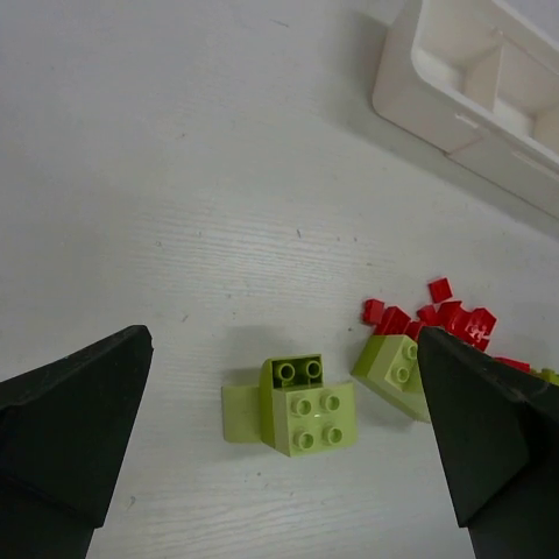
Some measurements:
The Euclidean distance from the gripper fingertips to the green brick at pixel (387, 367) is 13.9 cm.
